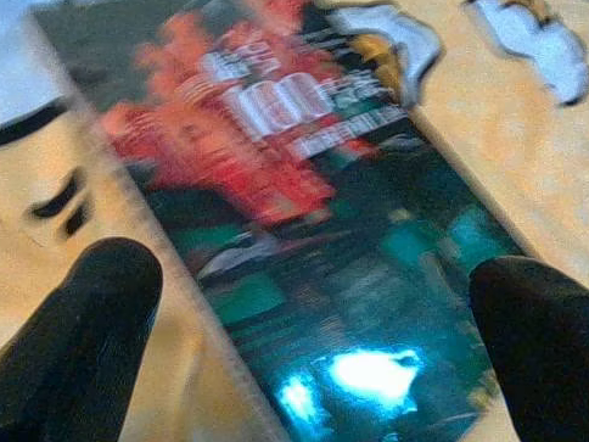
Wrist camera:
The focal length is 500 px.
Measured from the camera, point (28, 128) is 15.5 centimeters away.
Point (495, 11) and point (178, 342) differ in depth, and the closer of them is point (178, 342).
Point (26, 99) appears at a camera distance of 15.6 centimeters.
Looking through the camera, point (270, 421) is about 13.4 centimeters away.
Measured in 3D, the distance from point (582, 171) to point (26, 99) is 30.3 centimeters.
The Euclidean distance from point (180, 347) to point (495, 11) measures 35.7 centimeters.
